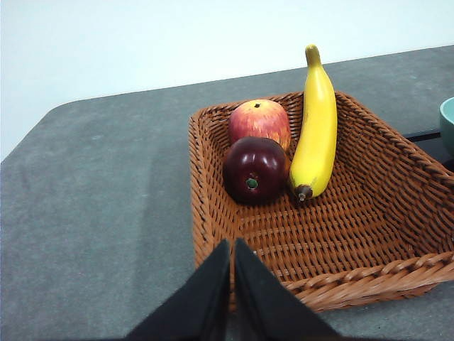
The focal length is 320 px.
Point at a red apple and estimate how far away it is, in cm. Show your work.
Position in the image: (259, 117)
Edge pixels: (229, 118), (289, 127)
Size in pixels = sqrt((289 - 229)**2 + (127 - 118)**2) = 61 px
Real size ~ 6.7 cm
Distance from the camera = focal length * real size / size in pixels = 320 * 6.7 / 61 = 35.1 cm
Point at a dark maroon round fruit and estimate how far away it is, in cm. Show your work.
Position in the image: (256, 166)
Edge pixels: (252, 203), (259, 137)
Size in pixels = sqrt((259 - 252)**2 + (203 - 137)**2) = 66 px
Real size ~ 6.4 cm
Distance from the camera = focal length * real size / size in pixels = 320 * 6.4 / 66 = 31.0 cm
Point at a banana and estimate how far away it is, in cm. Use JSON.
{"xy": [313, 163], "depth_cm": 29.8}
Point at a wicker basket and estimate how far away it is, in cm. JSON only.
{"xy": [371, 241], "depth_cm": 26.9}
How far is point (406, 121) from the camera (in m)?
0.449
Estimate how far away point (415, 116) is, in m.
0.456
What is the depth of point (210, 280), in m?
0.089
